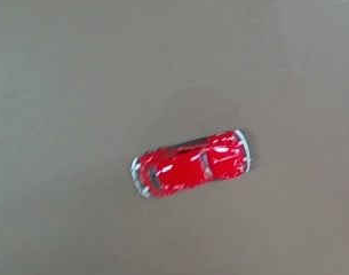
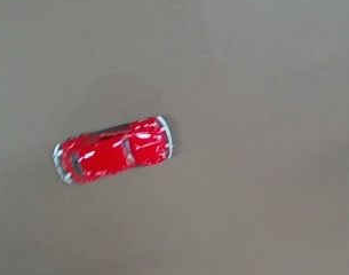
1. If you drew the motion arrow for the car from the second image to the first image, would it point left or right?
right
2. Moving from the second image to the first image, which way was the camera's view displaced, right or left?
left
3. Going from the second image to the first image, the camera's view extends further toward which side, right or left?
left
